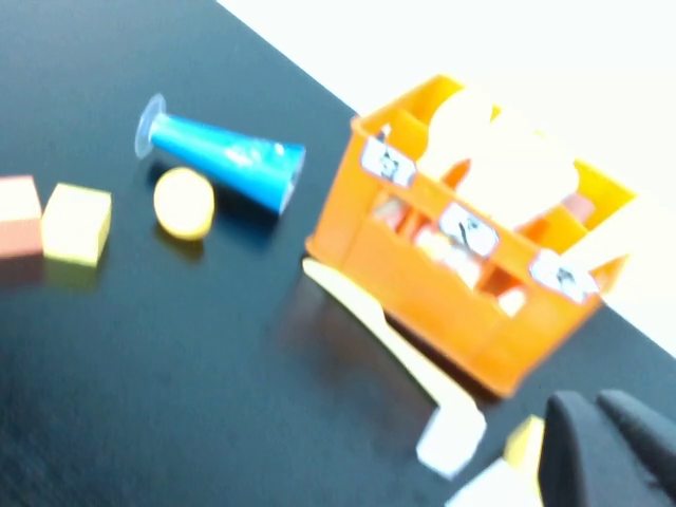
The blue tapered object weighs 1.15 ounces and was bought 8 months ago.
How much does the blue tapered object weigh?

The blue tapered object weighs 1.15 ounces.

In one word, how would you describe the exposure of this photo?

Overexposed

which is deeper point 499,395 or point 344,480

point 499,395

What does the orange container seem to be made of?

Glossy plastic

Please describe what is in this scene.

An orange container with numbered labels stands on a dark tabletop, filled with pale utensils and other items. Around it lie a long pale utensil, a shiny blue tapered object, a rounded yellow object and some blocks. Part of a dark gripper shows at the lower right.

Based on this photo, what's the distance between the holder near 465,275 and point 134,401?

~236 mm

